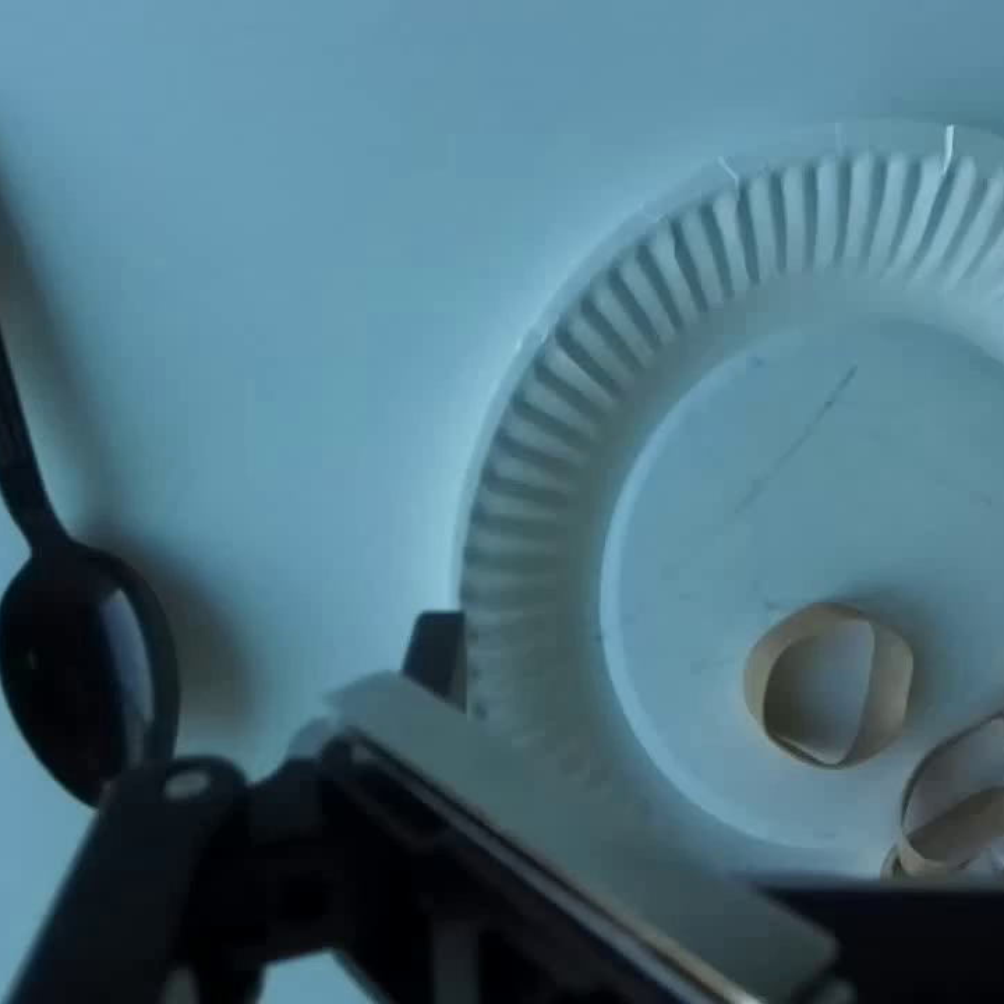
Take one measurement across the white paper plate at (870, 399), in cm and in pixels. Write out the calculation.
Real span ≈ 16.1 cm
Opposite edges: (669, 199), (959, 726)
Span in the image = √((959 - 669)² + (726 - 199)²) = 602 px
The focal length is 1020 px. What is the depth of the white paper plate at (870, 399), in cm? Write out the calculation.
Depth = focal length × real span / span in the image = 1020 × 16.1 / 602 = 27.3 cm
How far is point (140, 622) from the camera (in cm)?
22.2
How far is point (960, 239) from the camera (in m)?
0.264
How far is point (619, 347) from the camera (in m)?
0.249
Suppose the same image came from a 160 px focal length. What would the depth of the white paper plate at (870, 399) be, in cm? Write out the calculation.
Depth = focal length × real span / span in the image = 160 × 16.1 / 602 = 4.3 cm
